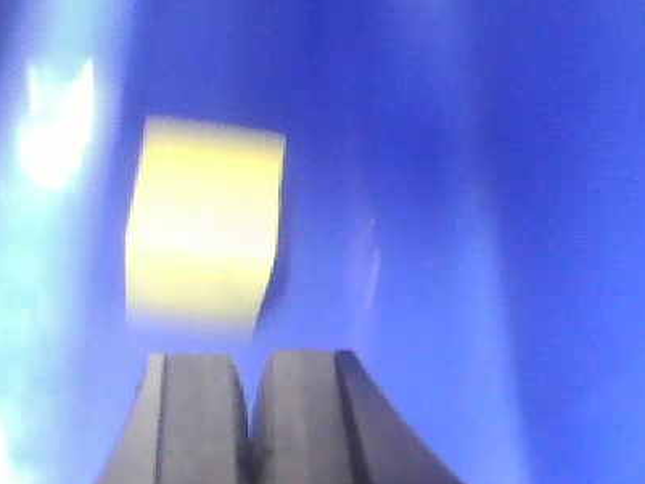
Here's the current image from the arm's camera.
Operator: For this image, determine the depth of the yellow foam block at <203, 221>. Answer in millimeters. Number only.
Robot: 316
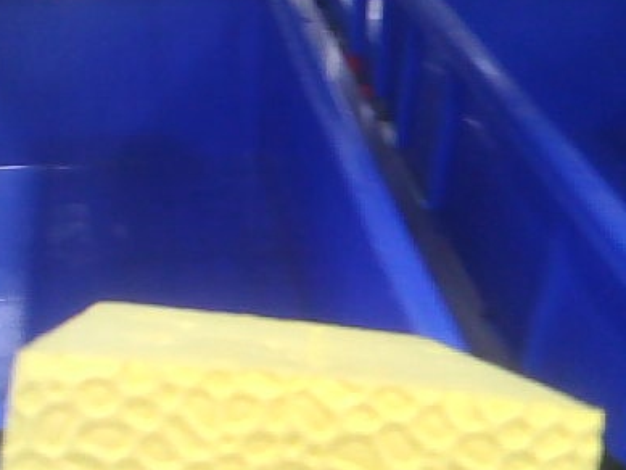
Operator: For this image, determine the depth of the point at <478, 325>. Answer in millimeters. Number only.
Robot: 556
